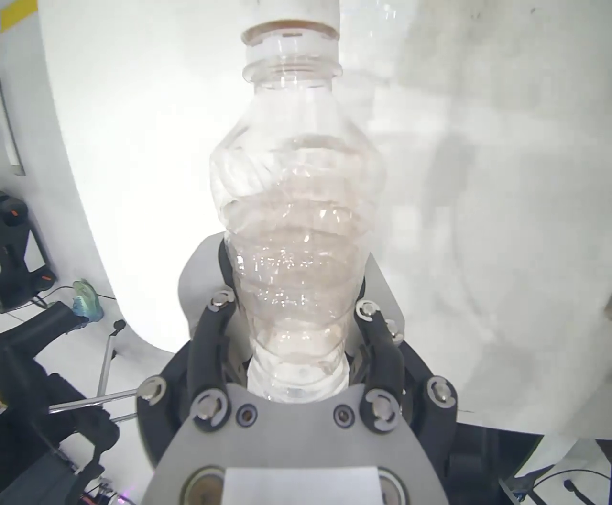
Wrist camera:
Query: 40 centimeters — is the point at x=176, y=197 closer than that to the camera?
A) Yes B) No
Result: A
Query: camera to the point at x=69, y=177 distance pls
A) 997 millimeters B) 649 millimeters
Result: A
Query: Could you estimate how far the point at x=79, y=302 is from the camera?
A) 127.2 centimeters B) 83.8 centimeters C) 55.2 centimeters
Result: A
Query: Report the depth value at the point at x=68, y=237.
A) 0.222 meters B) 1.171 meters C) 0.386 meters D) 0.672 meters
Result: B
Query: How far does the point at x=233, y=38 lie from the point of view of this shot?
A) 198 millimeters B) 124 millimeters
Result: B
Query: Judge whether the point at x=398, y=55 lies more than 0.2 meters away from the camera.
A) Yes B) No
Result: B
